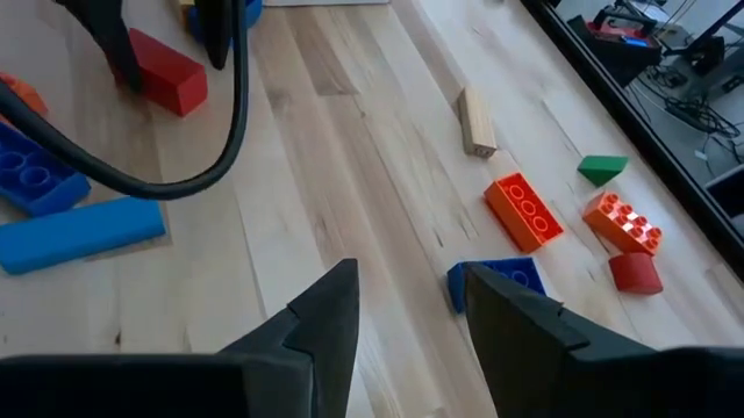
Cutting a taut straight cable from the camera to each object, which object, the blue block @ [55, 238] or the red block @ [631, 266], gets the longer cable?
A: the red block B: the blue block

A

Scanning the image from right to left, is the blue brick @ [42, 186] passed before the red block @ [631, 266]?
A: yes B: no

B

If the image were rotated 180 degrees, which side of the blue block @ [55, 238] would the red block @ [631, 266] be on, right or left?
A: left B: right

A

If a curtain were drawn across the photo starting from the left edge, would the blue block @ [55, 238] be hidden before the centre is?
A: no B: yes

B

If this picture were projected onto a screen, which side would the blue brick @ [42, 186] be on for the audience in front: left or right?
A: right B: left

B

